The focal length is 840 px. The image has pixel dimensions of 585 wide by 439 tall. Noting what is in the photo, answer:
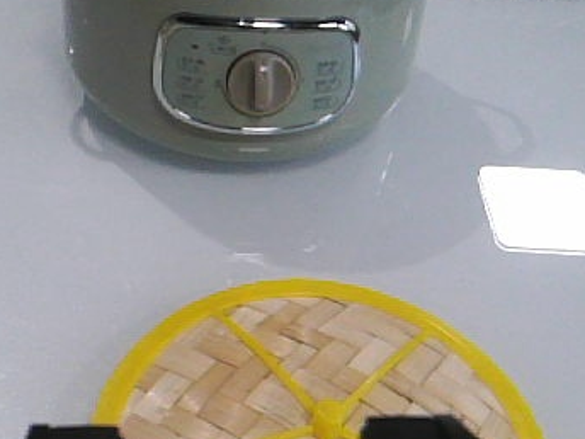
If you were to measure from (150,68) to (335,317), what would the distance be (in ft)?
0.601

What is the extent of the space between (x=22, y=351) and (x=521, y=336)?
0.911 feet

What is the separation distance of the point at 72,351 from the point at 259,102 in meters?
0.177

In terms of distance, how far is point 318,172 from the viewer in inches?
22.44

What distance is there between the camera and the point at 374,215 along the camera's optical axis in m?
0.546

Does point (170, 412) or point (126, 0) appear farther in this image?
point (126, 0)

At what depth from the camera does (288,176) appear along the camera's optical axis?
56.3 centimetres

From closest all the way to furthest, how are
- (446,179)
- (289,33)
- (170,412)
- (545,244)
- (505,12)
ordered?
(170,412)
(289,33)
(545,244)
(446,179)
(505,12)

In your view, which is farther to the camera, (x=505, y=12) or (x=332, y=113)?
(x=505, y=12)

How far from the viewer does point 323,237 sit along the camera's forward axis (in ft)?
1.721

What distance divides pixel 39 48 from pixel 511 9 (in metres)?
0.403

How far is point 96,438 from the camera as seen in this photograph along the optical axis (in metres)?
0.106

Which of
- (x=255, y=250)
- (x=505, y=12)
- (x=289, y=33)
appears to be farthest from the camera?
(x=505, y=12)

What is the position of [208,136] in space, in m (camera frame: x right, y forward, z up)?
(-0.052, 0.515, 0.051)

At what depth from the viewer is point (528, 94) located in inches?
26.14

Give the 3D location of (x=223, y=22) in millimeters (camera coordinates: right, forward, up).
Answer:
(-38, 466, 108)

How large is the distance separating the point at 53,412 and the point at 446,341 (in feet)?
0.676

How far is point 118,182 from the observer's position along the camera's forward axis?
1.766 feet

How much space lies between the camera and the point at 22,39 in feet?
2.109

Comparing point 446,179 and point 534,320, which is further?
point 446,179

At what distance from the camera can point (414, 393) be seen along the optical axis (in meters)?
0.406

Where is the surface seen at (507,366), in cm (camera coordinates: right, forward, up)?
(11.8, 46.8, -8.1)
